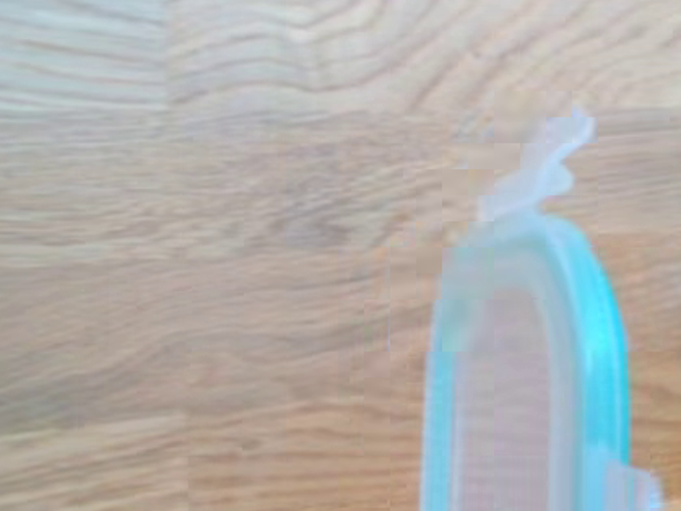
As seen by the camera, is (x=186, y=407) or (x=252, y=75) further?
(x=252, y=75)

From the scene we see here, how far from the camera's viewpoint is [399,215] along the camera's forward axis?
1.139ft

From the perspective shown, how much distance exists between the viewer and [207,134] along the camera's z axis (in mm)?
333

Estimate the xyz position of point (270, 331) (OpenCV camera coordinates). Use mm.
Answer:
(-23, 25, 328)

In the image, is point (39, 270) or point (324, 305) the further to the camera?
point (324, 305)

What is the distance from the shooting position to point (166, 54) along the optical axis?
13.15 inches

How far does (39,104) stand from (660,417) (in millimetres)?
246

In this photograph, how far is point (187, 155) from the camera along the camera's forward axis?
33.0 cm

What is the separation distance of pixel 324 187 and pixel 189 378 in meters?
0.08

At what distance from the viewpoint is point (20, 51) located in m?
0.32

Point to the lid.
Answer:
(520,432)

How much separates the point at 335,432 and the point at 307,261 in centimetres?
5.8

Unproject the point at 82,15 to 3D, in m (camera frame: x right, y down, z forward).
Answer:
(-0.085, -0.079, 0.328)

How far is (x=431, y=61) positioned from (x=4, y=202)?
0.516 ft

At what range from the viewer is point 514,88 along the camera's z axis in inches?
14.55

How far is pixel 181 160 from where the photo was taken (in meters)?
0.33

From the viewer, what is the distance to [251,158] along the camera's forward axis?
33.6 cm

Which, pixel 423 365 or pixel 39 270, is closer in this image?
pixel 39 270
